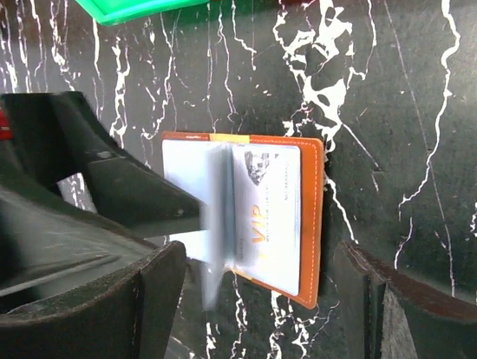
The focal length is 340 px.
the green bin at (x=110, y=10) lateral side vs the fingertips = left
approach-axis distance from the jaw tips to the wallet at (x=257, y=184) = 0.072m
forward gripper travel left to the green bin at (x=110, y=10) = 0.182m
